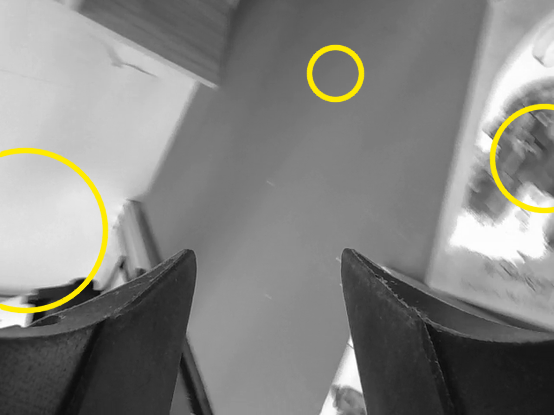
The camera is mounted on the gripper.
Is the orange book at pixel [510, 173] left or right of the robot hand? Right.
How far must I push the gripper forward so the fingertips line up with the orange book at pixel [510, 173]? 57 mm.
